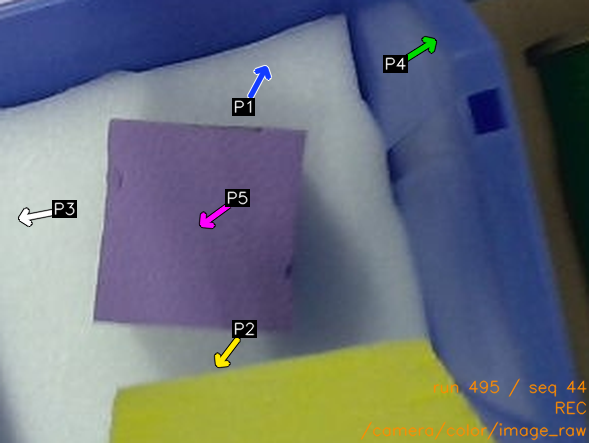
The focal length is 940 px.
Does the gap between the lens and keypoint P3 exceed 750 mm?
no
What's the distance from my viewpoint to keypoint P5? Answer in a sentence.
The distance between the lens and keypoint P5 is 305 mm.
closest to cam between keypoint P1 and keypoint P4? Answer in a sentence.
Comparing how far keypoint P1 and keypoint P4 are from the camera, the nearer is keypoint P4.
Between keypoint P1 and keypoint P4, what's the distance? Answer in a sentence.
A string stretched from keypoint P1 to keypoint P4 would measure 113 mm.
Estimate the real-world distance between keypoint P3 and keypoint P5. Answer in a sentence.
Going straight from keypoint P3 to keypoint P5 covers 93 mm.
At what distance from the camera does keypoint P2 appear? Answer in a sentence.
Seen from the camera, keypoint P2 lies at a depth of 360 mm.
